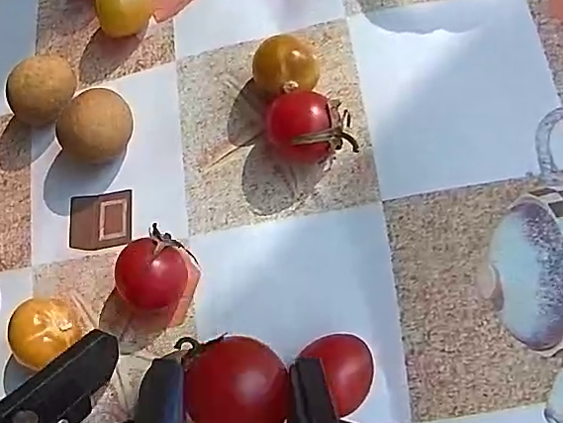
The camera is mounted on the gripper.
Along the viewing direction, how far away is the small red cherry tomato @ (x=150, y=266), in millimeters?
Answer:
178 mm
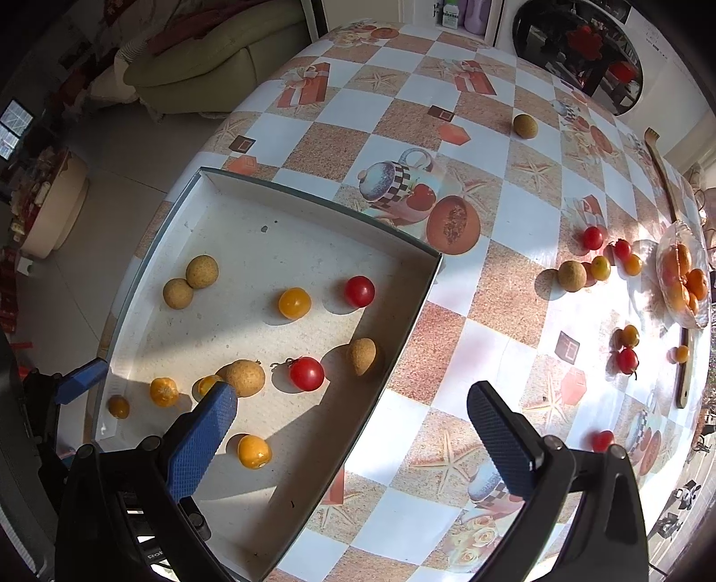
Along the viewing direction, how far away is the tan round fruit @ (x=202, y=269), in millimeters?
Answer:
180 mm
